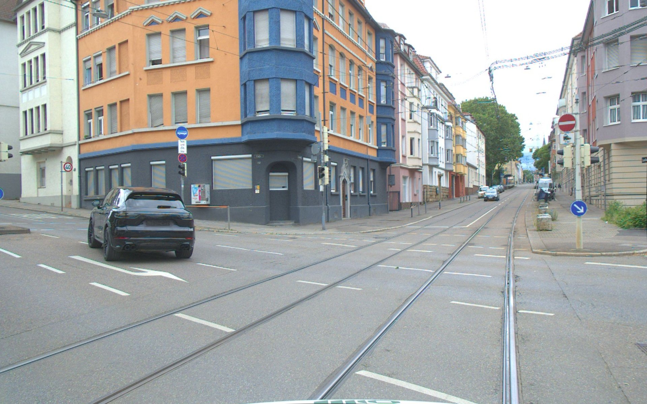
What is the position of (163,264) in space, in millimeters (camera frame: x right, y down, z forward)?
(-3717, 1412, 12207)

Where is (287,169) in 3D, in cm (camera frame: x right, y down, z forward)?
(-222, -150, 2910)

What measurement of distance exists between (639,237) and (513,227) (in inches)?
314

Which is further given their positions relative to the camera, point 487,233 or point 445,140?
point 445,140

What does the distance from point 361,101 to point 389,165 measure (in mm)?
12275

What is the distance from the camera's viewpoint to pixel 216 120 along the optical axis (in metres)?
29.2

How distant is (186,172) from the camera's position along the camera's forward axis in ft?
83.8

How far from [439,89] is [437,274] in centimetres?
6212

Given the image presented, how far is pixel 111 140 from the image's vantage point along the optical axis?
3328 centimetres

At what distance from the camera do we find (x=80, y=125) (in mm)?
36130

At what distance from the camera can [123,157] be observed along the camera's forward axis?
32332 millimetres

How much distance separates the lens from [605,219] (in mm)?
27374

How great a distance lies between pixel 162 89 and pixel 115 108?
4.81 meters

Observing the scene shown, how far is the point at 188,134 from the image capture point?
2566 cm

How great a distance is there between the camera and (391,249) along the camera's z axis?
16400 mm

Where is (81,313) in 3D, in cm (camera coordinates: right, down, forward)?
(-339, 151, 746)

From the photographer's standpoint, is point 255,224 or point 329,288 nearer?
point 329,288

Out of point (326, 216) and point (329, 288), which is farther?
point (326, 216)

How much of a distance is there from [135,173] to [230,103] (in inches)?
286

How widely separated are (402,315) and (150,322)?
3.38 metres

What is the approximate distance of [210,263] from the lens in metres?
12.6

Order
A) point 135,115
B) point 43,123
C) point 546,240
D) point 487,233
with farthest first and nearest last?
point 43,123
point 135,115
point 487,233
point 546,240

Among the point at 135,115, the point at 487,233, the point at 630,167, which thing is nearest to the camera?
the point at 487,233
